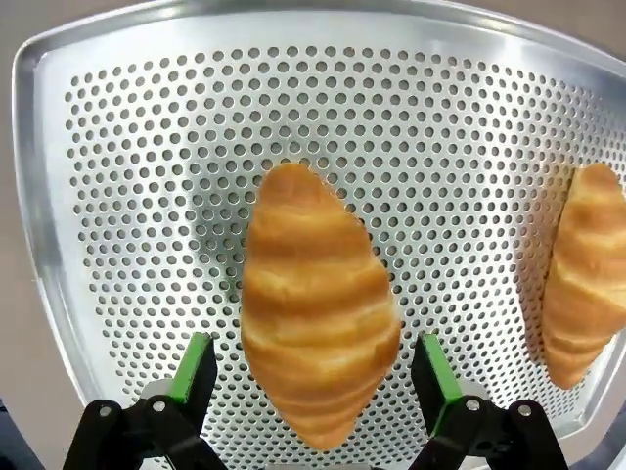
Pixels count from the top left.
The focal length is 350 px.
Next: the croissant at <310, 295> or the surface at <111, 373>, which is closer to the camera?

the croissant at <310, 295>

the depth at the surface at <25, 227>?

about 137 millimetres

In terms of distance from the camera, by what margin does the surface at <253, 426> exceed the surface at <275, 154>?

about 45 millimetres

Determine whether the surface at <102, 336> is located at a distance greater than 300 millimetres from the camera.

nope

